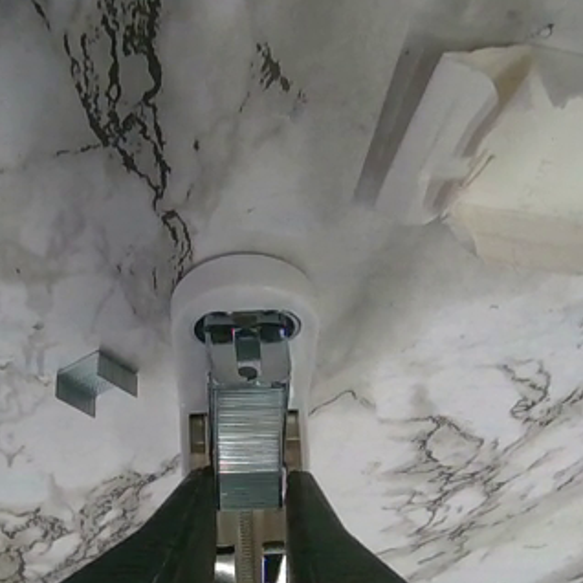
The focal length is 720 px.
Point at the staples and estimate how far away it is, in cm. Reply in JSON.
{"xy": [246, 446], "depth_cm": 14.3}
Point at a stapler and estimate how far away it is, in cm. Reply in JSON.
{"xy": [242, 314], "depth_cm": 13.3}
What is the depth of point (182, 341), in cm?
13.6
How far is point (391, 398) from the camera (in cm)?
17.3
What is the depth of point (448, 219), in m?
0.11
